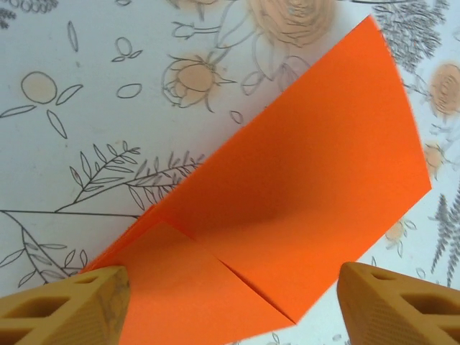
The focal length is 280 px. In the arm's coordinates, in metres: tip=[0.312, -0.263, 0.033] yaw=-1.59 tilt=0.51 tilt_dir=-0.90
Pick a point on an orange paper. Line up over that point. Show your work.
Orange paper: pixel (302, 190)
Where the gripper would land: (215, 258)
Gap right in the picture ≈ 0.037 m
Gap up in the picture ≈ 0.025 m
Picture right, in the arm's axes = (cos(yaw), sin(yaw)) = (cos(-1.59), sin(-1.59)) = (-0.019, -1.000)
Picture up, in the arm's axes = (-sin(yaw), cos(yaw)) = (1.000, -0.019)
Move = gap right × picture right + gap up × picture up = 0.037 × (-0.019, -1.000) + 0.025 × (1.000, -0.019) = (0.024, -0.037) m
Target = tip + move = (0.312, -0.263) + (0.024, -0.037) = (0.336, -0.300) m
Distance to move = √(0.024² + (-0.037)²) = 0.044 m
Lined up before the move (within 0.02 m)? 0.044 ≥ 0.02, so no
